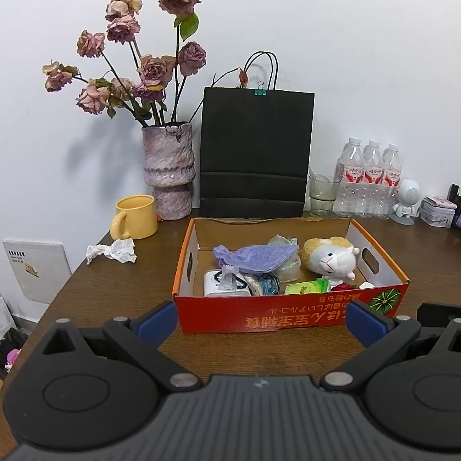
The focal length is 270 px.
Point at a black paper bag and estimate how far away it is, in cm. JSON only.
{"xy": [254, 152], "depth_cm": 58.9}
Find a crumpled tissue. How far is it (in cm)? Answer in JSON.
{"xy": [113, 251], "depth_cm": 48.2}
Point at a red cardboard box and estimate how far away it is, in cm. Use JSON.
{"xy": [227, 315], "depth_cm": 32.1}
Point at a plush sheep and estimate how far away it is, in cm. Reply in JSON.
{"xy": [333, 257], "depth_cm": 39.6}
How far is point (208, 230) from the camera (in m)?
0.51
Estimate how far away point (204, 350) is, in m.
0.31
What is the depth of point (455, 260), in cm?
54.7
